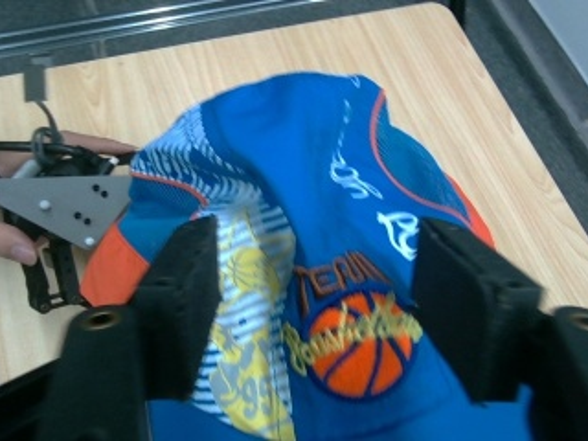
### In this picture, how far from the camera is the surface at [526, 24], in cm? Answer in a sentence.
The surface at [526, 24] sits 141.0 cm from the camera.

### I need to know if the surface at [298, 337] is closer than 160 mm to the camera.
Yes.

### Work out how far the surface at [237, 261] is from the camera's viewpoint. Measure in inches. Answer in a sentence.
From the viewpoint of this photo, the surface at [237, 261] is 5.1 in away.

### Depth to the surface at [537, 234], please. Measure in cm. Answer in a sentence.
The distance between the lens and the surface at [537, 234] is 44.8 cm.

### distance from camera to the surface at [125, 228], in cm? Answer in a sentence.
The surface at [125, 228] sits 18.4 cm from the camera.

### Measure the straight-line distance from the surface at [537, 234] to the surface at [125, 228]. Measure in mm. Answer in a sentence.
The vector from the surface at [537, 234] to the surface at [125, 228] has a length of 437 mm.

